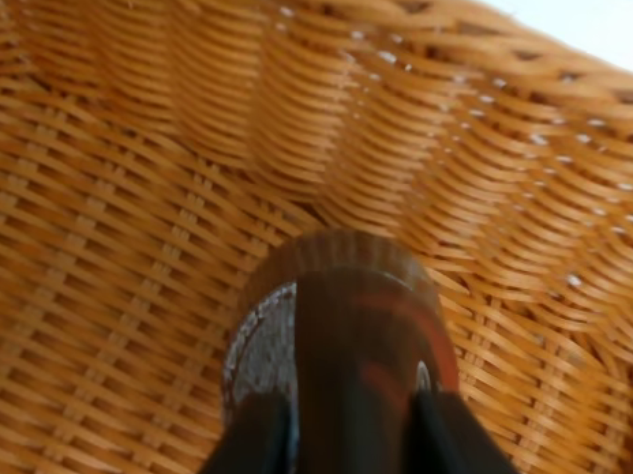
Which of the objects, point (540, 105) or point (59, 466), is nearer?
point (540, 105)

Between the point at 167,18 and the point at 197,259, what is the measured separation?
6.9cm

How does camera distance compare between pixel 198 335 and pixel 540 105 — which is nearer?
pixel 540 105

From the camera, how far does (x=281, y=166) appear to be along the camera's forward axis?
9.03 inches

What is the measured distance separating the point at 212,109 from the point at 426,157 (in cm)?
6.0

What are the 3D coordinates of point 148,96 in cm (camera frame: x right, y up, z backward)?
(-4.8, 4.0, -23.4)

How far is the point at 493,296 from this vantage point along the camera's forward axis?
9.54 inches

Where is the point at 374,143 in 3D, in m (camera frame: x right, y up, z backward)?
(0.015, 0.024, -0.209)

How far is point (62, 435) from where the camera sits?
22.5 cm

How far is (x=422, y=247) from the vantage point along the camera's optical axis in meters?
0.236

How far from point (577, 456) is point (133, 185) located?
14.9 cm

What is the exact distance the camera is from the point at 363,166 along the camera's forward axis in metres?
0.217

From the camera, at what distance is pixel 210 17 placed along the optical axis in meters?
0.198

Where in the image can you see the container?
(339, 282)

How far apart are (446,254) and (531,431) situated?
5.6cm

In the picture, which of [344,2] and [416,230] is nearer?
[344,2]

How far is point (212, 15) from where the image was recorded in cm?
19.8

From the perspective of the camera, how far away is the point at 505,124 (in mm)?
190
